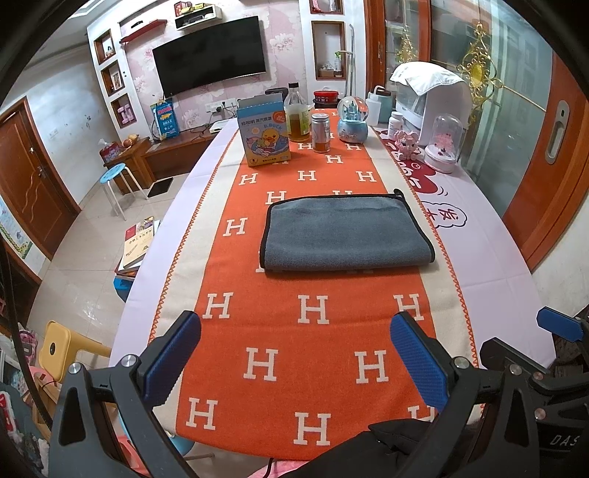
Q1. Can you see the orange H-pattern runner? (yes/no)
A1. yes

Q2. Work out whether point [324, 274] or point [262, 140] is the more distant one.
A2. point [262, 140]

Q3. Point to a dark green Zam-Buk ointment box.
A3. not in frame

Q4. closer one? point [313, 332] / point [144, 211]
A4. point [313, 332]

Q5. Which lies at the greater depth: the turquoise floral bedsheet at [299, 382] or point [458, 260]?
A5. not in frame

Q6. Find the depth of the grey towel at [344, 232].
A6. 40.0 centimeters

